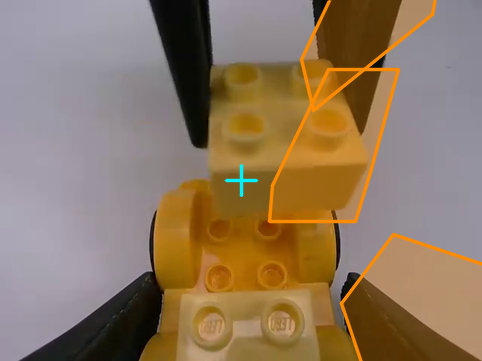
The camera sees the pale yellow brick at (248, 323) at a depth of 7.0 cm.
